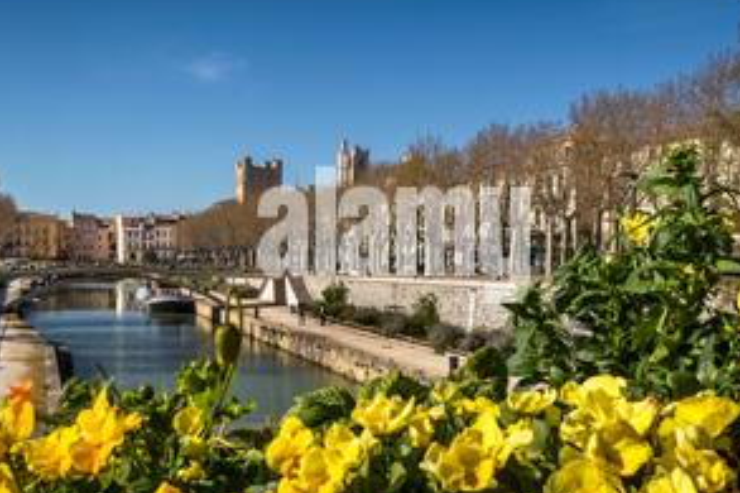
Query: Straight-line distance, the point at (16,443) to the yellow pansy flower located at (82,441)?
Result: 37 mm or so.
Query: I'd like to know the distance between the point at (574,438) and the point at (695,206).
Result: Somewhere around 154 mm.
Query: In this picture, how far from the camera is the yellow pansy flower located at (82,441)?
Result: 824 mm, roughly.
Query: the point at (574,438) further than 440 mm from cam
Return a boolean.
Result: True
